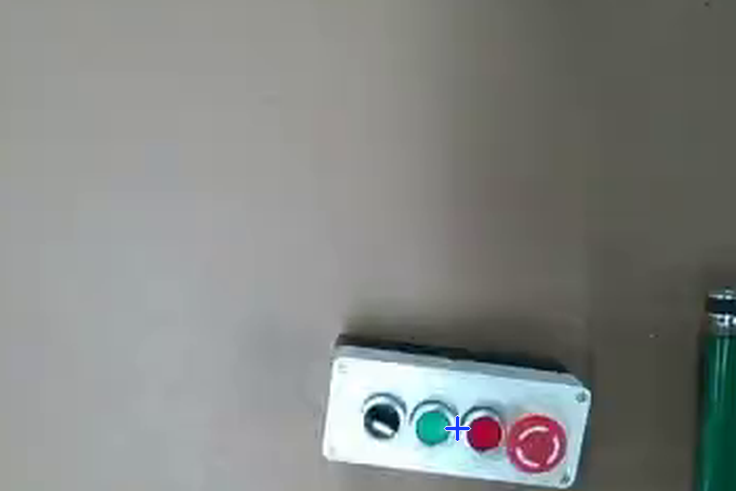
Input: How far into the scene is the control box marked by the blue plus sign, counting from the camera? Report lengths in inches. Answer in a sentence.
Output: The control box marked by the blue plus sign has a depth from the camera of 20.9 inches.
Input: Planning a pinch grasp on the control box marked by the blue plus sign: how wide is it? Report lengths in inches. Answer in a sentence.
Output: The control box marked by the blue plus sign is roughly 3.0 inches across.
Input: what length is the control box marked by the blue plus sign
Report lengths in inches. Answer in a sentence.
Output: The longest measurement of the control box marked by the blue plus sign is around 6.8 inches.
